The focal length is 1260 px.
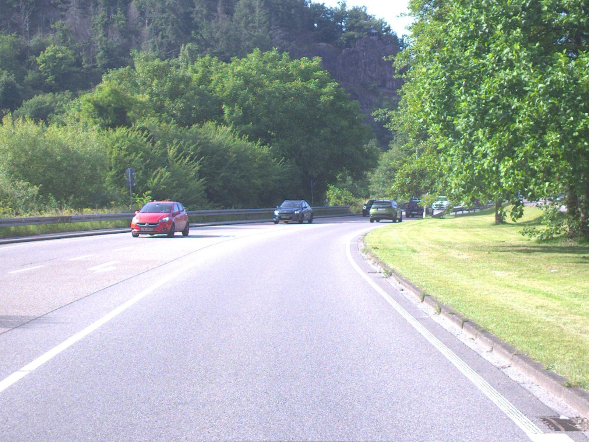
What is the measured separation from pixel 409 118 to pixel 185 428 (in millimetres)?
28517

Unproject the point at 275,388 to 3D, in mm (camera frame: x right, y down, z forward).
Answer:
(-160, 1380, 10492)

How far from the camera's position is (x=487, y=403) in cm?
958

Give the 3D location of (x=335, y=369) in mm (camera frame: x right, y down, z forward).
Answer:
(379, 1354, 11583)

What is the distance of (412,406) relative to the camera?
31.2 feet

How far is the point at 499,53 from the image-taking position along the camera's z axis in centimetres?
2885

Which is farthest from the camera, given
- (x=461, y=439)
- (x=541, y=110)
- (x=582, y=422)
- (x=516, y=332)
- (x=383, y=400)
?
(x=541, y=110)

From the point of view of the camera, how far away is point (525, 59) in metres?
25.3

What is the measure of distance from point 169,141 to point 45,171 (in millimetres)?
12897

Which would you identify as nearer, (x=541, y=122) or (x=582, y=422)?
(x=582, y=422)

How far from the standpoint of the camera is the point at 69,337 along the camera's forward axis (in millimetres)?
14095

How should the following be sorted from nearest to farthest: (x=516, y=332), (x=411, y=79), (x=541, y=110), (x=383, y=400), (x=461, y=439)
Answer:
(x=461, y=439)
(x=383, y=400)
(x=516, y=332)
(x=541, y=110)
(x=411, y=79)

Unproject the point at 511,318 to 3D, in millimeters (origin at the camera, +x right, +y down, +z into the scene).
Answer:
(2598, 1154, 15078)

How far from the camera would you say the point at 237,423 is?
880 cm

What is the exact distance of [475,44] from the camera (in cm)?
2725

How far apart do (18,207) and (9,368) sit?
1917 inches

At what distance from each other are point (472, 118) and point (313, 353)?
13.7 metres

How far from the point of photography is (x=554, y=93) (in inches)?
994

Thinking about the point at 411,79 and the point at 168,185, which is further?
the point at 168,185

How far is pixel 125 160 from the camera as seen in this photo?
7465 centimetres

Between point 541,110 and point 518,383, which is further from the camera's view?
point 541,110

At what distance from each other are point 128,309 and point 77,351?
4.75 meters

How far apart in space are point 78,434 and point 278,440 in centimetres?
137
